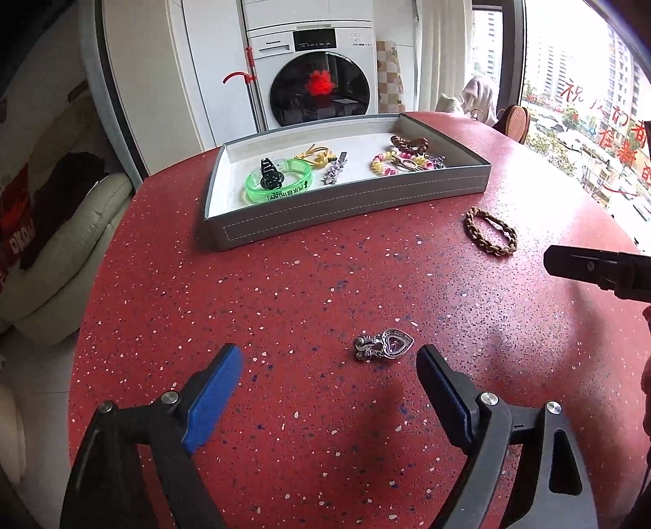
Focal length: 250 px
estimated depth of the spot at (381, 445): 10.6 centimetres
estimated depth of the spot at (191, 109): 66.5 centimetres
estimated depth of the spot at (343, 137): 35.2 centimetres
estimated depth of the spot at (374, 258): 18.7 centimetres
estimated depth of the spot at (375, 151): 30.5 centimetres
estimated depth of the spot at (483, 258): 17.7 centimetres
